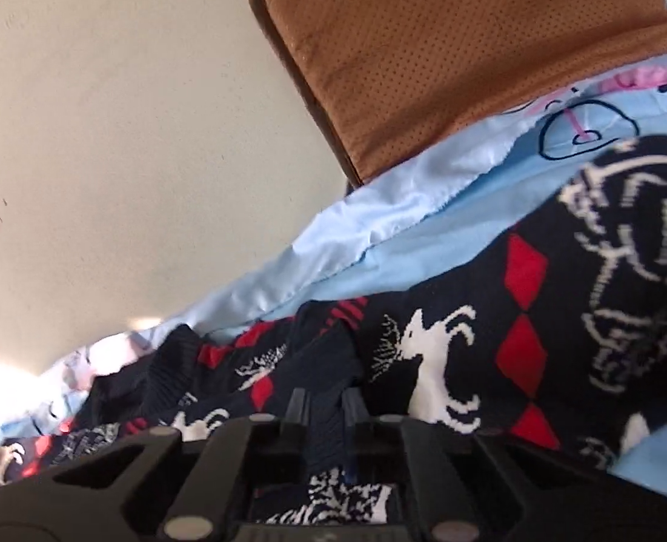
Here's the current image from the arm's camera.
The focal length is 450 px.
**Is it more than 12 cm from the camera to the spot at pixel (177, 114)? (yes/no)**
yes

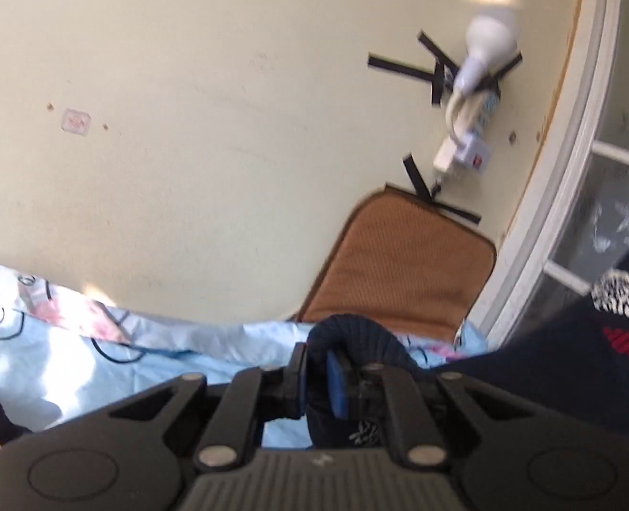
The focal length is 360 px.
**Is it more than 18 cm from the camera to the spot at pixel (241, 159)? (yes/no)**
yes

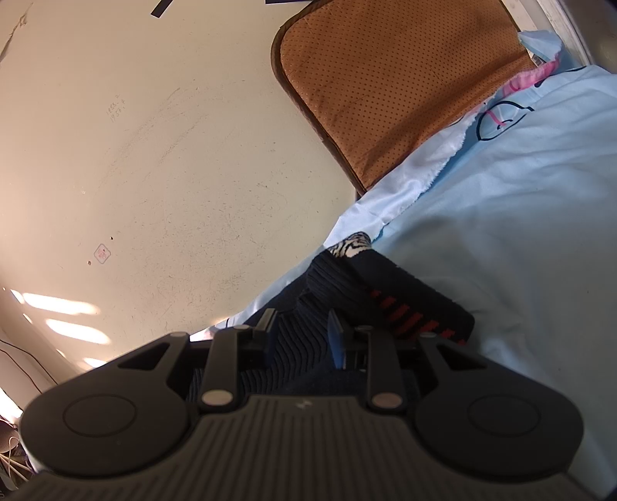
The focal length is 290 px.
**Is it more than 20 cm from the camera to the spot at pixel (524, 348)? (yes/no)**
no

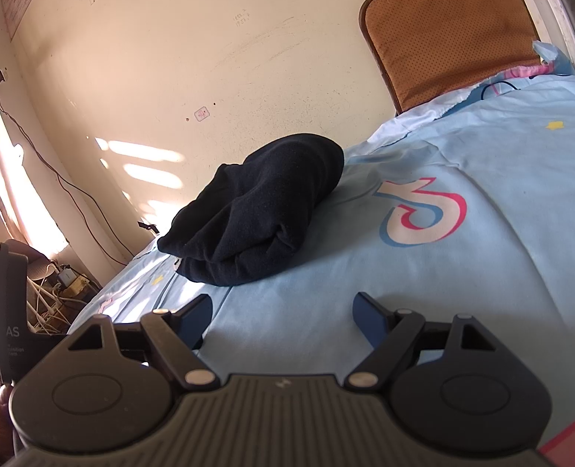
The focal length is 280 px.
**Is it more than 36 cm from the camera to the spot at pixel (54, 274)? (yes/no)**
yes

